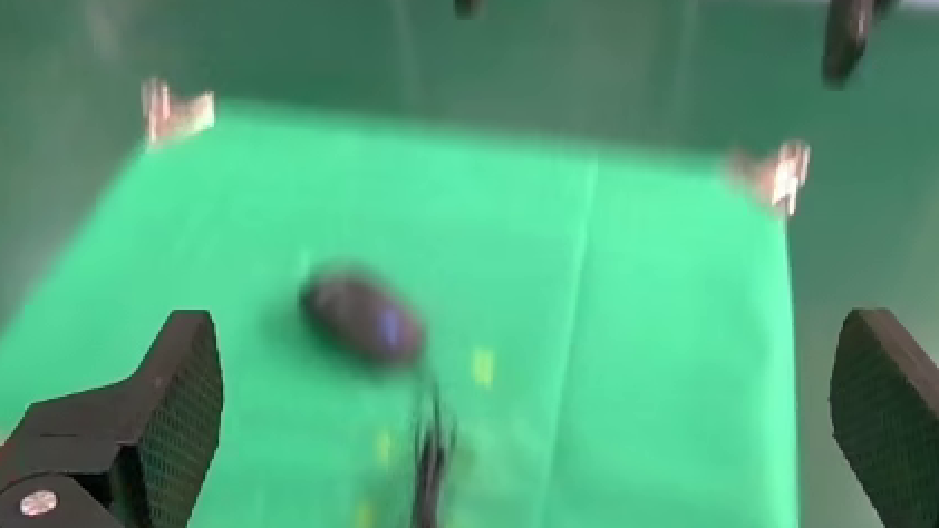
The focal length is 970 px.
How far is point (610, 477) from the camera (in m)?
0.618
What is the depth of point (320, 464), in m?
0.624
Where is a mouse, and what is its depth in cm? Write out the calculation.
Location: (360, 313)
Endpoints: (307, 285), (423, 351)
Apparent size = √((423 - 307)² + (351 - 285)²) = 133 px
Actual size ≈ 9.6 cm
Depth = focal length · actual size / apparent size = 970 · 9.6 / 133 = 70.0 cm
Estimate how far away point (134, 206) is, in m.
0.801
